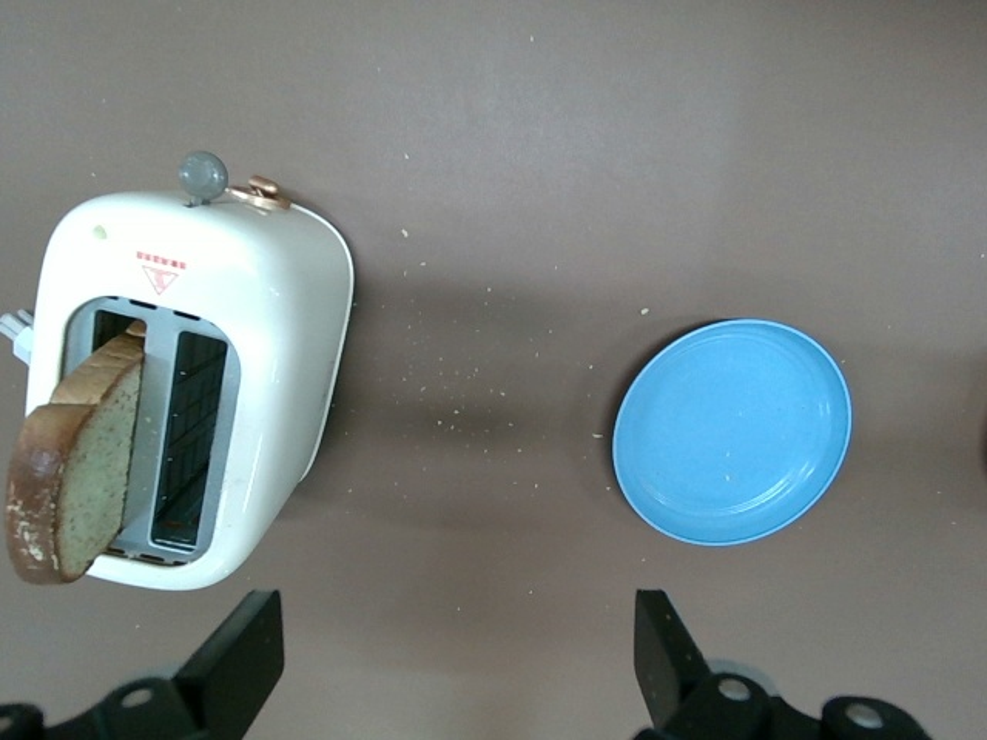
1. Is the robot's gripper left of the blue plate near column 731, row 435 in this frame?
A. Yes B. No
A.
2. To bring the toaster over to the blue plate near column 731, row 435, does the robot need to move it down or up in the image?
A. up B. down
B.
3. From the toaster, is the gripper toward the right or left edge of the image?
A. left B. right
B.
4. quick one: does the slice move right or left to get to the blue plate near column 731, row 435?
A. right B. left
A.
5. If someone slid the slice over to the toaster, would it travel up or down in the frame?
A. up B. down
A.
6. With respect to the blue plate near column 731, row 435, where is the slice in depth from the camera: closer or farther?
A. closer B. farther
A.
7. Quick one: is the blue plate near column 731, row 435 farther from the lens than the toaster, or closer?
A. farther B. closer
A.
